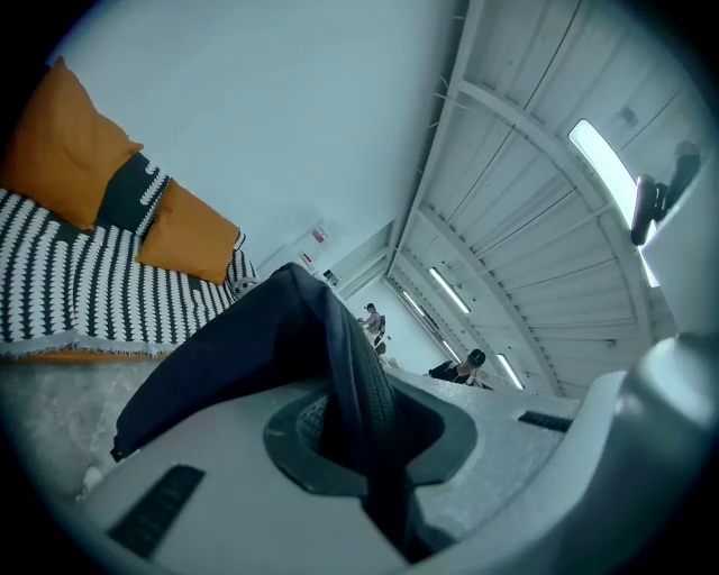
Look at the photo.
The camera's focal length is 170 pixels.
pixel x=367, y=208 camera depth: 2.09 m
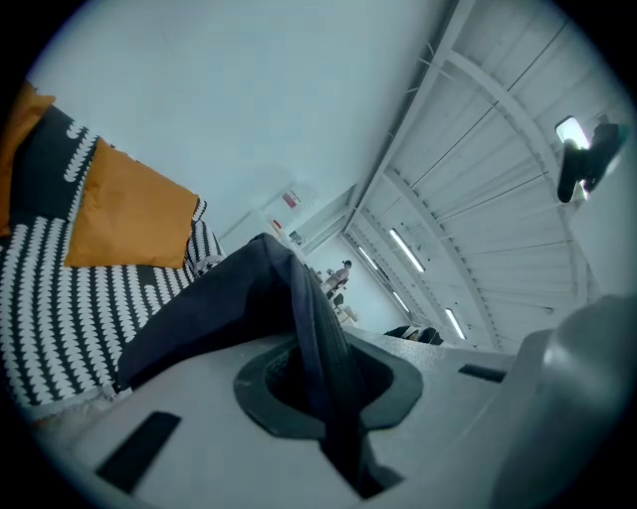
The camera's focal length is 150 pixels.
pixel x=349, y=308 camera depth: 5.63 m
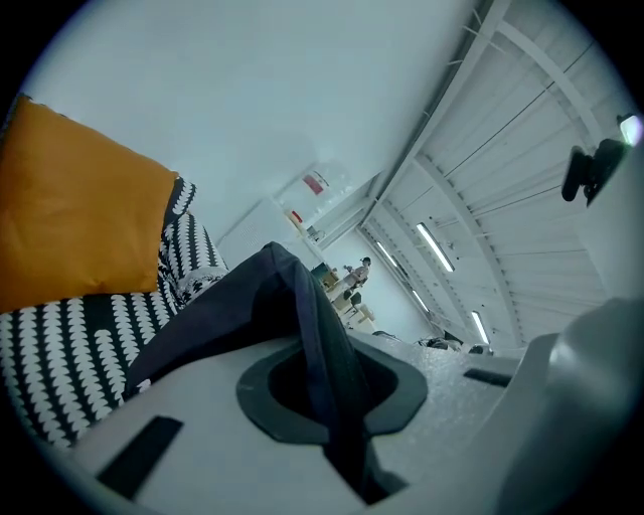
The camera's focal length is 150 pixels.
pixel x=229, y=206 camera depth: 0.79 m
